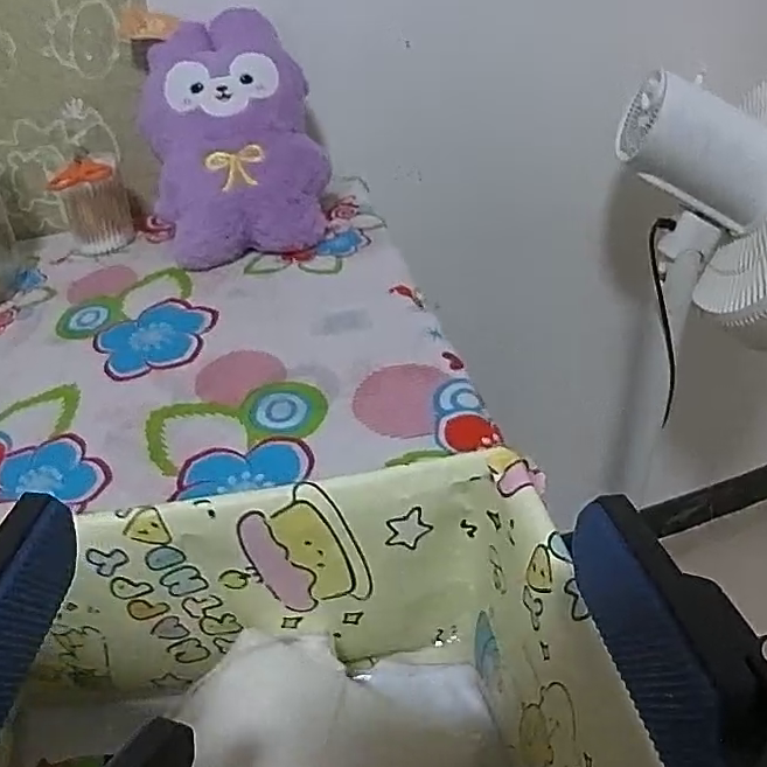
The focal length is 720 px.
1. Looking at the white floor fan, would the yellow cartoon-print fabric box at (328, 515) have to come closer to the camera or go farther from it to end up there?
farther
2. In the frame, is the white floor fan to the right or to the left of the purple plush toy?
right
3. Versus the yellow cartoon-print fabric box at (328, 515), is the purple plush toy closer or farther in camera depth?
farther
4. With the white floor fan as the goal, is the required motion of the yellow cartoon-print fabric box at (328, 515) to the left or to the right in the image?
right
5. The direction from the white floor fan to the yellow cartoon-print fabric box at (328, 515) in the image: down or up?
down
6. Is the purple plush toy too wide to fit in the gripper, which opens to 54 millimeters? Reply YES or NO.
YES
